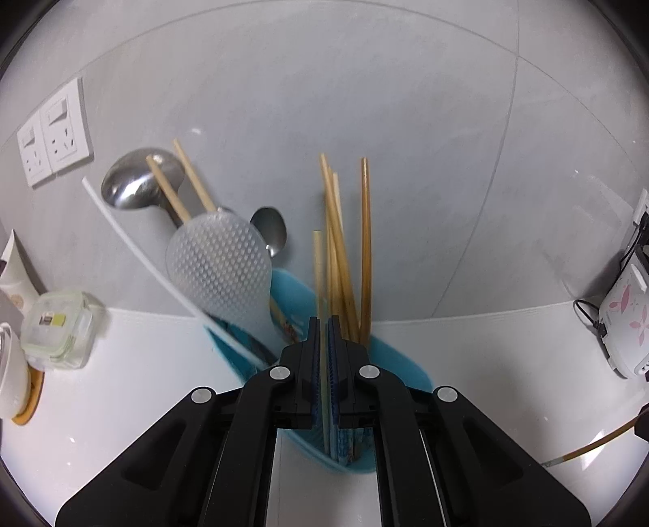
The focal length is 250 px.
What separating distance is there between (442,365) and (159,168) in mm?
350

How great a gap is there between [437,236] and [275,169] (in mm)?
166

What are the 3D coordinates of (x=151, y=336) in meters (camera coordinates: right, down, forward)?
(-0.240, 0.099, 0.285)

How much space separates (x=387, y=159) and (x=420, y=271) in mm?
136

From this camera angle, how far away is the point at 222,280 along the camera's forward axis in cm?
14.7

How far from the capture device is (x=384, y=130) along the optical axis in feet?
0.538

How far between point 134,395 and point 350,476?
10.64 inches

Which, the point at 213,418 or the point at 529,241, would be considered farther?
the point at 529,241

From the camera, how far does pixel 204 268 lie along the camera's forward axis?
141 millimetres

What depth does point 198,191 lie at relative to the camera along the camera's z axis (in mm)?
153

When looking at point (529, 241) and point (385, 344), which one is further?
point (529, 241)

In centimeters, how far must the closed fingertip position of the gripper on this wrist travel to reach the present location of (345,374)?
5.2

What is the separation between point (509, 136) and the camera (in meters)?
0.154

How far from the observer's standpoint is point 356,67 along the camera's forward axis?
13.1 cm

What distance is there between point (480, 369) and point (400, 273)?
0.598ft

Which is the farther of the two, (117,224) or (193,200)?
(193,200)

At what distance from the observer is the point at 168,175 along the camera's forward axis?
0.436 ft

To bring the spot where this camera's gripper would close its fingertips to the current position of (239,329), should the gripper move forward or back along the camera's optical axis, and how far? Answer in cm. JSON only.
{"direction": "forward", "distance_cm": 4.2}

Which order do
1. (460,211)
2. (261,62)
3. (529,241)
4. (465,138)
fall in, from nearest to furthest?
(261,62) < (465,138) < (460,211) < (529,241)

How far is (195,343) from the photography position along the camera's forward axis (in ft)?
0.940

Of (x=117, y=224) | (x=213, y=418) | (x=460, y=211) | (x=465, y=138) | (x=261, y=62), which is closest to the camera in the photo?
(x=213, y=418)

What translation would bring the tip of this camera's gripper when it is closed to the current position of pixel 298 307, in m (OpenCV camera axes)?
(-0.018, -0.001, 0.069)

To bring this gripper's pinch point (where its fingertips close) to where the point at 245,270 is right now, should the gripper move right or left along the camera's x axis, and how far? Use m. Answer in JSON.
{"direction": "left", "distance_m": 0.047}

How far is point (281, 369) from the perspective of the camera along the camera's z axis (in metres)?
0.081

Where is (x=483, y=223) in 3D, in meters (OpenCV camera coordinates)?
(0.169, -0.045, 0.219)

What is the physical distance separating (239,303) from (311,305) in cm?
5.8

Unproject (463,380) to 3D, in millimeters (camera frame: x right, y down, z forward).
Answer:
(180, 144, 255)
